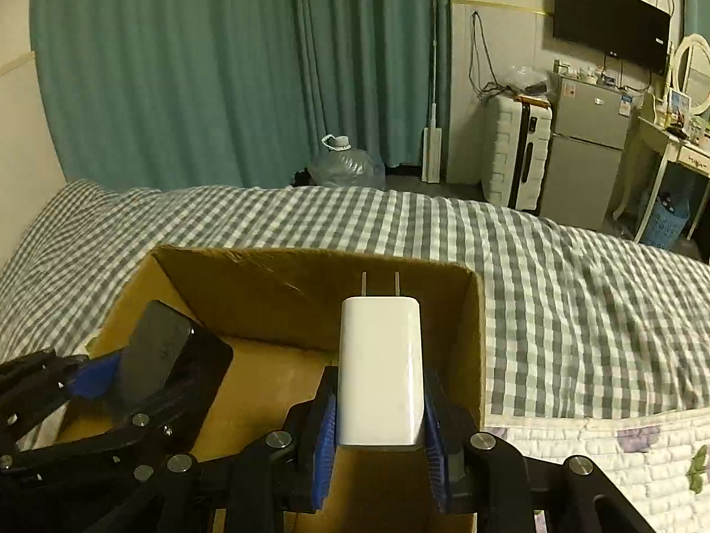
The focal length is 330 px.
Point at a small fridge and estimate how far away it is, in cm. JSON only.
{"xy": [585, 165], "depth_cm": 133.2}
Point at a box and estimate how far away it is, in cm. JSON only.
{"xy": [301, 275], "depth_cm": 18.8}
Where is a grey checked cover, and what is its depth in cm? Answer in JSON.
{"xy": [569, 280], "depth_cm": 29.7}
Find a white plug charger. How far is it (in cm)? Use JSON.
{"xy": [383, 371], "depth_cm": 9.9}
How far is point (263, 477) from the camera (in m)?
0.062
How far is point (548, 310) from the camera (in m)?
0.277
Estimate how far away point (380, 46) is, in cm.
155.2
